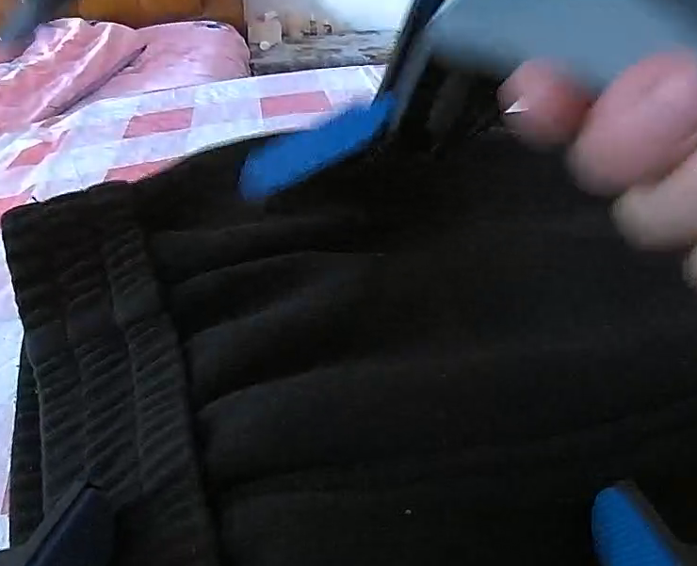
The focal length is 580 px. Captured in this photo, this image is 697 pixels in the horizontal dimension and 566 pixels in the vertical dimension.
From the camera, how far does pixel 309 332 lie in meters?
0.148

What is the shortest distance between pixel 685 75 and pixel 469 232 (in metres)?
0.129

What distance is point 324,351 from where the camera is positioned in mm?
145

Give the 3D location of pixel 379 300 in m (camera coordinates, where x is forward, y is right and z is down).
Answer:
(0.164, 0.009, 0.005)

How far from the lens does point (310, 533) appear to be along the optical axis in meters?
0.095

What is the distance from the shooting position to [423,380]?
127 mm

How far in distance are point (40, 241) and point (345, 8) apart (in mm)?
1829

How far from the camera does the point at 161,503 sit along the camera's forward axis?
4.05 inches

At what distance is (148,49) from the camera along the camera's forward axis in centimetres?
123.5

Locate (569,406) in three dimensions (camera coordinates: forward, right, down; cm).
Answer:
(12.5, 5.1, 2.8)

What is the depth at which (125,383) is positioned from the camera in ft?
0.433

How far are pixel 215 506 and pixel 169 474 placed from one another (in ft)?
0.040

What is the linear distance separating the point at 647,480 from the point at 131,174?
0.369 m

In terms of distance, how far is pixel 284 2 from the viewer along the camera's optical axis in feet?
5.596

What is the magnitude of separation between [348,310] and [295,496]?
0.065 metres

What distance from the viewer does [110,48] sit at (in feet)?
3.651

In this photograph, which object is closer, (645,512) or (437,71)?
(645,512)

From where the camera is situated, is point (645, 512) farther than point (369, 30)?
No

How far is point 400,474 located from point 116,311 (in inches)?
3.56

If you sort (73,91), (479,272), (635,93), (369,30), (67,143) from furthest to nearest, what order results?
(369,30)
(73,91)
(67,143)
(479,272)
(635,93)

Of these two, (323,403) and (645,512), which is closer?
(645,512)

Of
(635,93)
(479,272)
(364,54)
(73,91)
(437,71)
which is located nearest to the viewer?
(635,93)

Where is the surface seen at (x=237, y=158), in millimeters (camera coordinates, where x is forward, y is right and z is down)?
(210, -41, -46)
